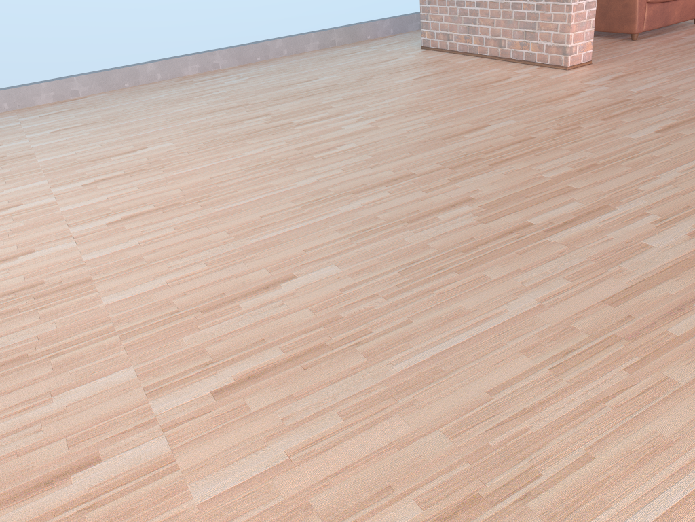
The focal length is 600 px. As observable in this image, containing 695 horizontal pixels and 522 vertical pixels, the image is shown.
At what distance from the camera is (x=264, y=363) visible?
4.39 feet

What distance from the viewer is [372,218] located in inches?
77.2

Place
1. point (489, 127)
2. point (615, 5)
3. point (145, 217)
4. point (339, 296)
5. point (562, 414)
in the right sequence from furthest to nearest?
point (615, 5)
point (489, 127)
point (145, 217)
point (339, 296)
point (562, 414)

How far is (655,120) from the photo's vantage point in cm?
255

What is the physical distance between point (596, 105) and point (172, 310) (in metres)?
2.23

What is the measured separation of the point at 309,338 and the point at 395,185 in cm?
94

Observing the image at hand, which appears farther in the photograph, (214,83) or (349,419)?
(214,83)

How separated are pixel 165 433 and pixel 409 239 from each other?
920 millimetres

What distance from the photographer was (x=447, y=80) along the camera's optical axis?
3.59 m

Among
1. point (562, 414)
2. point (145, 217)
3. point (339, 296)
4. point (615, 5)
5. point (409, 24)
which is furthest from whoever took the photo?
point (409, 24)

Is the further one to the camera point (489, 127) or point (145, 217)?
point (489, 127)

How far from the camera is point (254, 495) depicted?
3.34 feet

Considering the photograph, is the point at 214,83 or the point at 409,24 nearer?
the point at 214,83

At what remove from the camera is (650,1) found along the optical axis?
3.97 m

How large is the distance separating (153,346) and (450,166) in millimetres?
1354

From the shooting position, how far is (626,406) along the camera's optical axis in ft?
3.66

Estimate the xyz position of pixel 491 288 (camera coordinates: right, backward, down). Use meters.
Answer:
(0.36, -1.52, 0.07)

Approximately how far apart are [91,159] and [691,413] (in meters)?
2.67

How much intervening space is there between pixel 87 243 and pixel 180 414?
3.35 feet

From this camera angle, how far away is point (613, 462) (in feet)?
3.30

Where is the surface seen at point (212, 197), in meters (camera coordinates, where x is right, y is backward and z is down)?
(-0.51, -2.27, -0.24)

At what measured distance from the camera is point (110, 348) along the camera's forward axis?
1.45m

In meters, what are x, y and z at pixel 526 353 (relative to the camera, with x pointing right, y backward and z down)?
(0.38, -1.28, 0.20)
